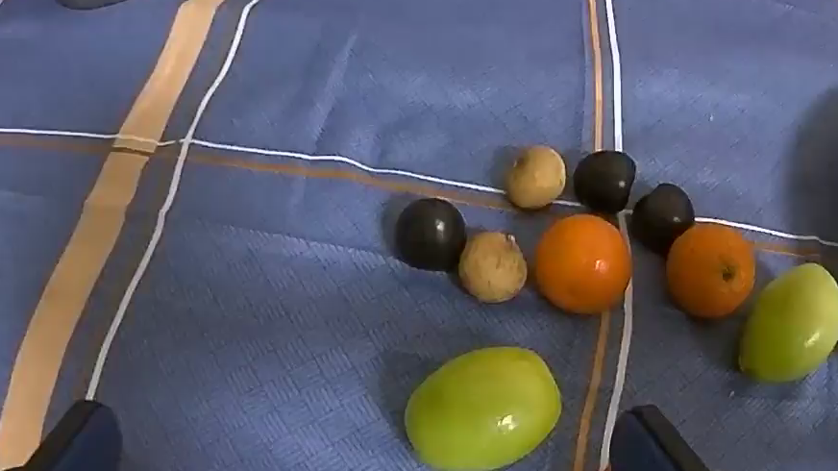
width of the green fruit seen at column 485, row 408 in scene ... 5 centimeters
farther one between the orange seen at column 581, row 260 and the green fruit seen at column 485, row 408 ... the orange
